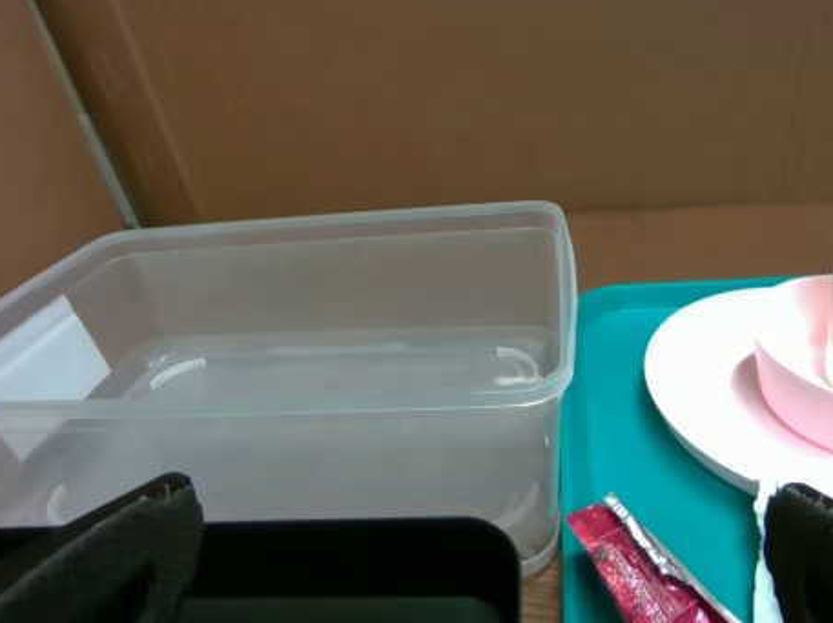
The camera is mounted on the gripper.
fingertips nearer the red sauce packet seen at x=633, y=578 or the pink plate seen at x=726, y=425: the red sauce packet
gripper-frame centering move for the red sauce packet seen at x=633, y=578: right: 5.7 cm, down: 12.6 cm
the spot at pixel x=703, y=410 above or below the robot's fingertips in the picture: above
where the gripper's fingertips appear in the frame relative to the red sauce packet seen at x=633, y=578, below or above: above
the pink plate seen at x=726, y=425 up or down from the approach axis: down
